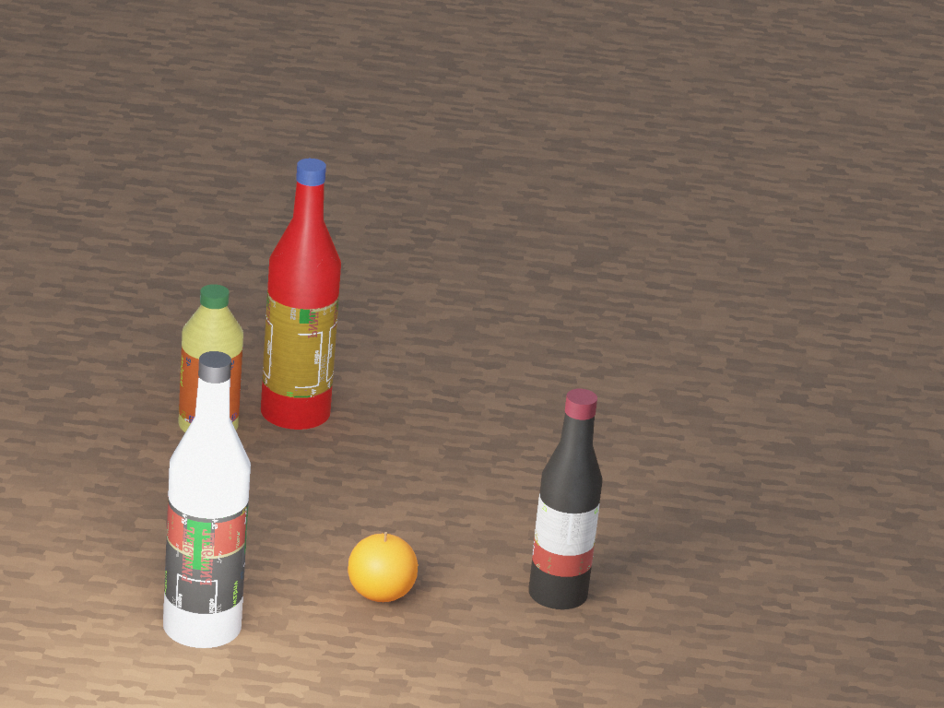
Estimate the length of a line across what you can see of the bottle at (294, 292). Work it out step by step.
Real span ≈ 7.5 cm
Edges: (268, 291), (339, 296)
Span in the image = sqrt((339 - 268)^2 + (296 - 291)^2) = 71 px
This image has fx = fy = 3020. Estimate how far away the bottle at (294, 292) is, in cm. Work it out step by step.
Distance = focal length * real span / span in the image = 3020 * 7.5 / 71 = 319.0 cm
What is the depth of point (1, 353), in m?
3.336
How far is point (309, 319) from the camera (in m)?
3.184
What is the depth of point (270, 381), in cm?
323.7
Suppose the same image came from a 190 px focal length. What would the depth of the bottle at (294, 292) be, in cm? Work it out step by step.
Distance = focal length * real span / span in the image = 190 * 7.5 / 71 = 20.1 cm
